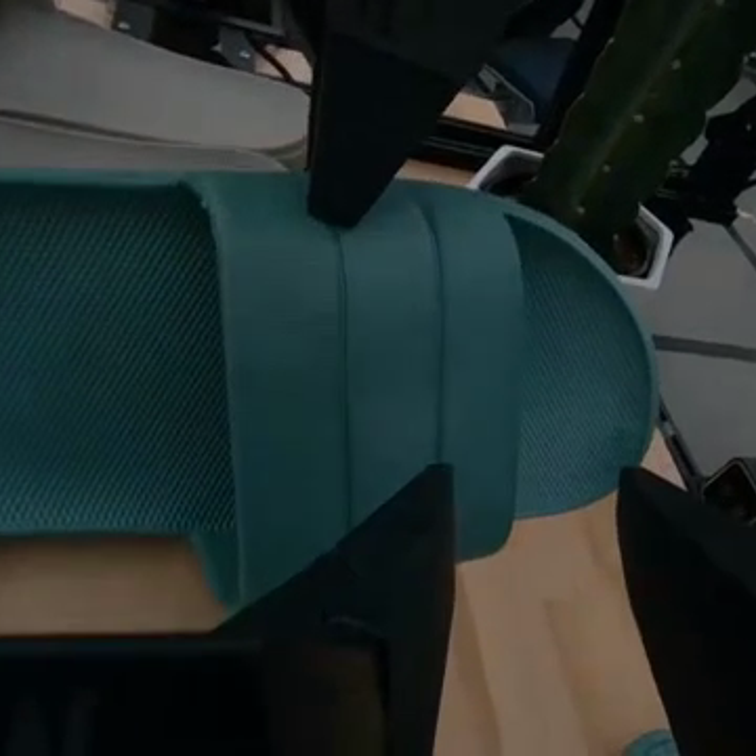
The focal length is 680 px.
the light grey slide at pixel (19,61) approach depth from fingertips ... 8.0 inches.
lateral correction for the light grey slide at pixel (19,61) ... Left.
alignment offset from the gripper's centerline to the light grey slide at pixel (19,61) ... 7.7 inches left, then 3.3 inches up.
